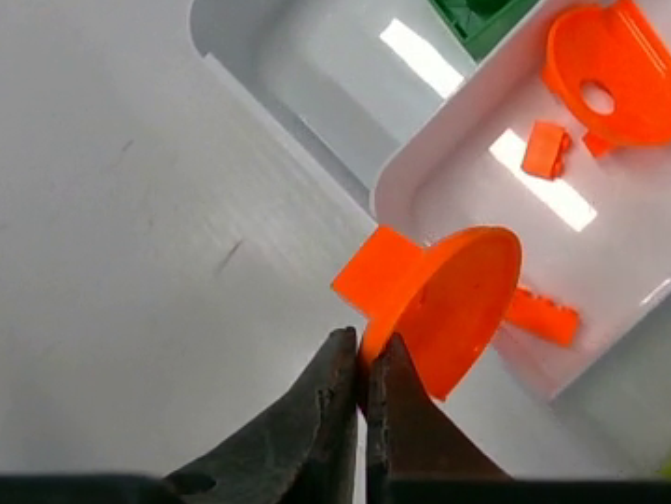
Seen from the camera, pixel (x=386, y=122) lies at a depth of 25.2 centimetres.
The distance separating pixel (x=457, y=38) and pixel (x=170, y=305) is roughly 14.6 centimetres.
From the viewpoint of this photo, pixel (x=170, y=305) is 28.7 centimetres away.
